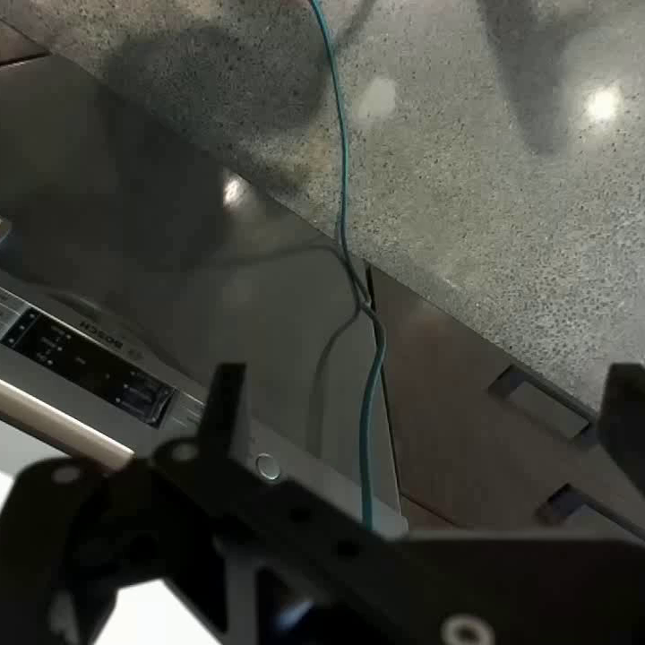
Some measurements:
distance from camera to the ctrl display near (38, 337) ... 456 mm
